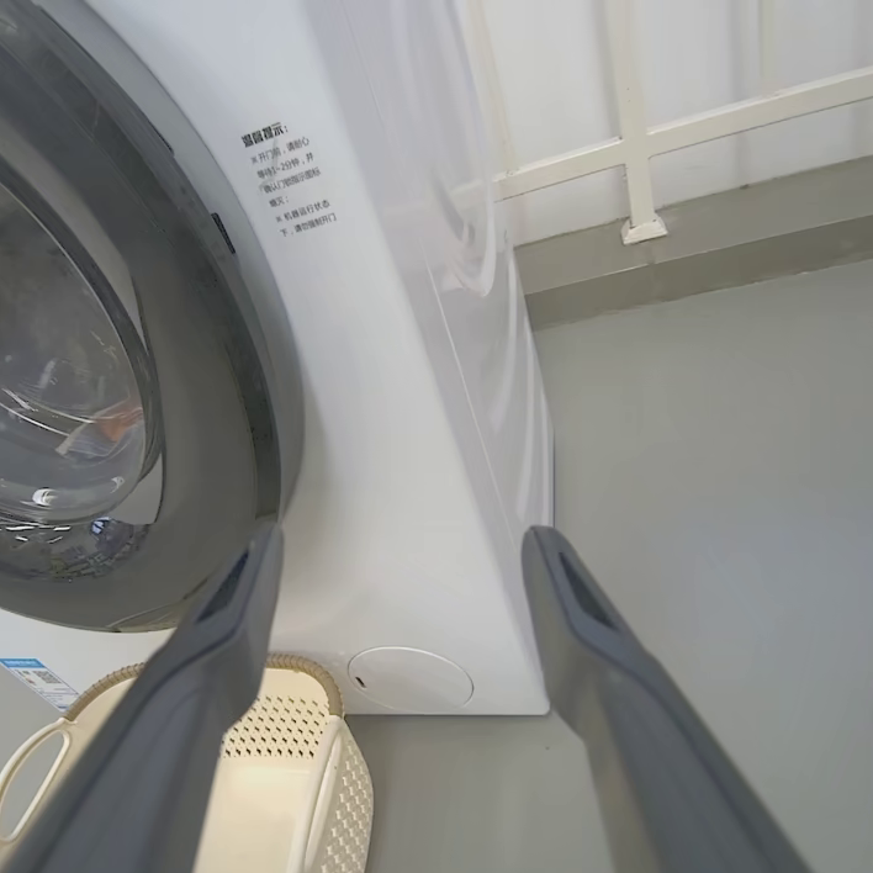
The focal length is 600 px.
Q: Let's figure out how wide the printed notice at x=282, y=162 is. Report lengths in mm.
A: The true width of the printed notice at x=282, y=162 is 31 mm.
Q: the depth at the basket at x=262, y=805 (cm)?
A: The depth of the basket at x=262, y=805 is 54.3 cm.
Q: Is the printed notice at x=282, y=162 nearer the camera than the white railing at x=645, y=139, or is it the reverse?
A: Of the printed notice at x=282, y=162 and the white railing at x=645, y=139, the shallower in depth is the printed notice.
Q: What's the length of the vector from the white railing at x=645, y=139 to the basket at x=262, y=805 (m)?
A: The real-world distance between the white railing at x=645, y=139 and the basket at x=262, y=805 is approximately 1.009 m.
